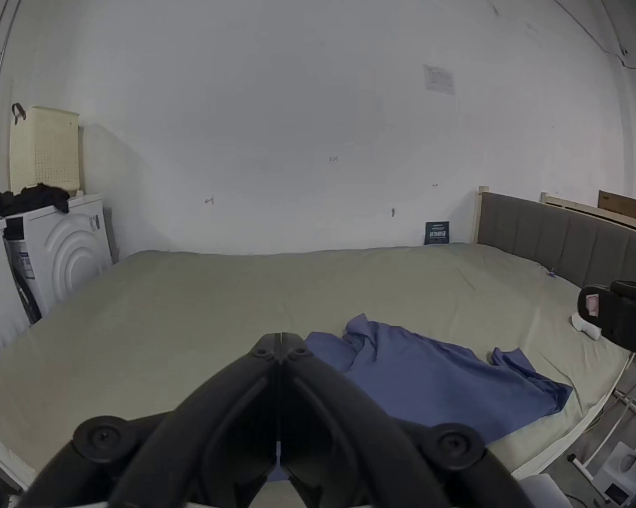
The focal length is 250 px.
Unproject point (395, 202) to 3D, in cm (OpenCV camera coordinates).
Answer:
(43.4, -27.8, 134.7)

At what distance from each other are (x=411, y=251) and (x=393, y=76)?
3.124ft

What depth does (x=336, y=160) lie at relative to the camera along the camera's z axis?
4.030 ft

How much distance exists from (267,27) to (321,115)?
1.909 ft

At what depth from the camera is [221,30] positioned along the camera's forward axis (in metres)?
0.90

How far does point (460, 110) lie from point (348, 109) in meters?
0.74

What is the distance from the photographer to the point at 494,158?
1371 mm

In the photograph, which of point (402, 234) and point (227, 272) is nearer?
point (227, 272)

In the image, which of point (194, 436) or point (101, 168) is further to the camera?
point (101, 168)

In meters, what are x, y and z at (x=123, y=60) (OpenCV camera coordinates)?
(-1.053, -1.074, 0.835)

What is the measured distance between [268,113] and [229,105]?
0.660 ft

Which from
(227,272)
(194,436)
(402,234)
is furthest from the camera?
(402,234)

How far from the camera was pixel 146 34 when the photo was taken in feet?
2.66

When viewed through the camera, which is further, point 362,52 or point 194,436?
point 362,52

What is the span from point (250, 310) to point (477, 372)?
2.034 ft

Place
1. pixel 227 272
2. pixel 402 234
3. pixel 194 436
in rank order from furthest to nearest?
pixel 402 234, pixel 227 272, pixel 194 436

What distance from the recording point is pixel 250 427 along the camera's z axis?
0.07 meters

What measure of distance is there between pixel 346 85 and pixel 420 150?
0.54 m

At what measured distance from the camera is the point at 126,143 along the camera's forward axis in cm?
100.5

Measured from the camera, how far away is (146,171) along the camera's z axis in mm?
1078

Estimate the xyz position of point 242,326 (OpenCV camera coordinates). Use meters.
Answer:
(-0.195, 0.198, 0.640)

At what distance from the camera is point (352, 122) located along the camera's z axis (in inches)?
46.45

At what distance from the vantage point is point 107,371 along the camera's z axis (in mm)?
398
